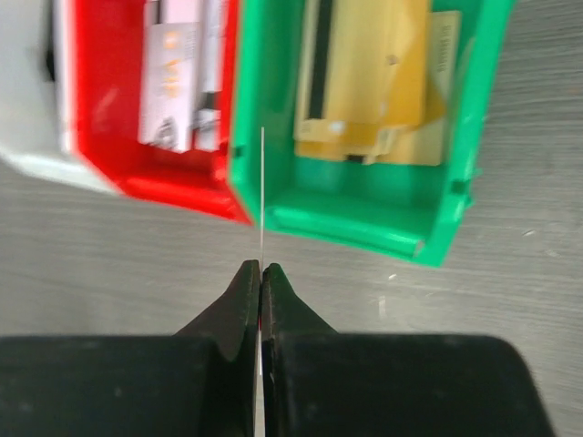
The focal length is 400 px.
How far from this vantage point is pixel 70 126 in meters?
0.252

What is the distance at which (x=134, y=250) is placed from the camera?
36.1cm

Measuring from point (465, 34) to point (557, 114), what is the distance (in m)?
0.068

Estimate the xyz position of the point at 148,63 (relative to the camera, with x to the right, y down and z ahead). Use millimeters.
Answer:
(-105, -114, 283)

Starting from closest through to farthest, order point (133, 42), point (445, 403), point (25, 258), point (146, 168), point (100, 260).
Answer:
1. point (445, 403)
2. point (133, 42)
3. point (146, 168)
4. point (100, 260)
5. point (25, 258)

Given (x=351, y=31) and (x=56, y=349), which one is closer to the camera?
(x=56, y=349)

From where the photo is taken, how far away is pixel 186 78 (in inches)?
10.51

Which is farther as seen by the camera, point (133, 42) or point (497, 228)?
point (133, 42)

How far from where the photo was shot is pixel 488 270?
0.257 meters

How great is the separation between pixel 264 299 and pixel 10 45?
1.109ft

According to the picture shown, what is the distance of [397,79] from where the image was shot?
23.6cm

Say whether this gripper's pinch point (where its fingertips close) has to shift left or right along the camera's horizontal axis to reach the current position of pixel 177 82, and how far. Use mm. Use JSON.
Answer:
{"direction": "left", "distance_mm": 68}

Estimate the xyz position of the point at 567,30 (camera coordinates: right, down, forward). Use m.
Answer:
(0.145, -0.100, 0.217)

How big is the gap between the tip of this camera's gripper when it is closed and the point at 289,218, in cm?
10.2

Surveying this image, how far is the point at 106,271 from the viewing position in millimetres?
380

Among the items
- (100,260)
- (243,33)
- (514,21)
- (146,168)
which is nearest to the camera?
(243,33)

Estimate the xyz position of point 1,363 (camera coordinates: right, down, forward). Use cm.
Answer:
(-2.4, 1.2, 3.1)

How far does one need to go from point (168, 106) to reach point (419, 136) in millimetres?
173

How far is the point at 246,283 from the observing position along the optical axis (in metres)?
0.118

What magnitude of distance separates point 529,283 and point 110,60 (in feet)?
1.010

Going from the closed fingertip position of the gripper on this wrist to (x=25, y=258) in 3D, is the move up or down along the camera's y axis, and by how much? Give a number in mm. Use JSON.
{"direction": "down", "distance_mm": 25}

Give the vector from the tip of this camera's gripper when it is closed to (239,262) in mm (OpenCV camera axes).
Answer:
(-31, 16, 174)

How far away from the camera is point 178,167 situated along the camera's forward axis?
31.5cm

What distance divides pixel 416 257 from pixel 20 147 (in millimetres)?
335

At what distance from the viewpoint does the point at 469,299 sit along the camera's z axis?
265 mm

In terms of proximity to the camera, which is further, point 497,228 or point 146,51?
point 146,51

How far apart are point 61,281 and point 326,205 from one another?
0.321m
